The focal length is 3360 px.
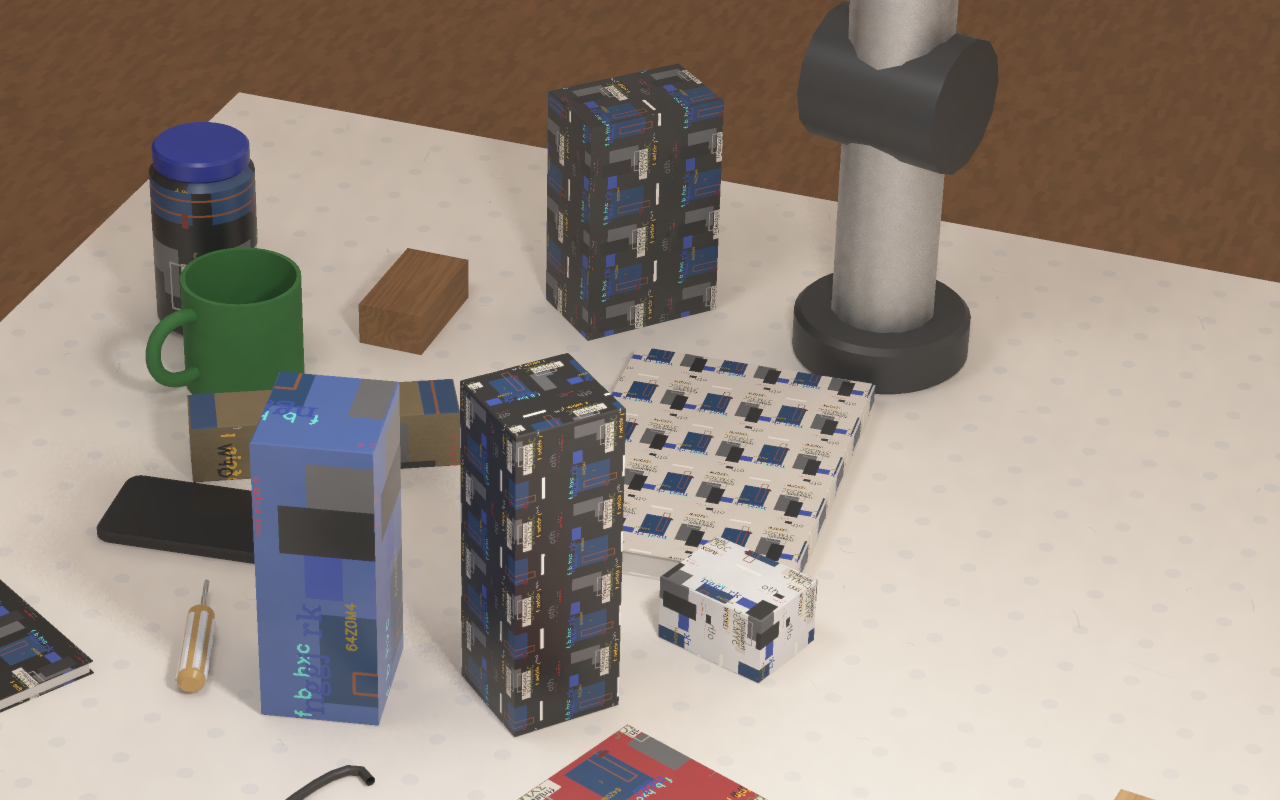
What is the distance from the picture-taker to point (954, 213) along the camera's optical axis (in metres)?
3.823

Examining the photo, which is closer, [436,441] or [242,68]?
[436,441]

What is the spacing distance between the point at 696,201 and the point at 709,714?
46.5cm

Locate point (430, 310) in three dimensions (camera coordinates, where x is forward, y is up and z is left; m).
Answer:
(2.261, 0.060, 0.141)

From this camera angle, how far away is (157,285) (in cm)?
226.8

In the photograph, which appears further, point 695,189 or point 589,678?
point 695,189

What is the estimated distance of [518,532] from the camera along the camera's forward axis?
1830 millimetres

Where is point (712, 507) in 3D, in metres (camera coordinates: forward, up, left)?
(2.078, -0.066, -0.045)

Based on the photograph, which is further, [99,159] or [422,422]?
[99,159]

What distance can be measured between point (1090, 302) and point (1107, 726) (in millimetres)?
493

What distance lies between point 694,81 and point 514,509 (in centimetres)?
52.8

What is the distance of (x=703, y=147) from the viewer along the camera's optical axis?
2.250 m

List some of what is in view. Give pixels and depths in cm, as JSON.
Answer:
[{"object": "mug", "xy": [234, 323], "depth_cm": 216.3}]

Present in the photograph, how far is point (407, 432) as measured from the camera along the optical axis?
2.126 metres

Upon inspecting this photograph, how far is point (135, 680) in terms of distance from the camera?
1.941m

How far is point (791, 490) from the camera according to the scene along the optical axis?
2096 mm

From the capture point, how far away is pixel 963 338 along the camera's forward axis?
2.243 m

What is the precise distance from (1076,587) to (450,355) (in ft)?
1.549
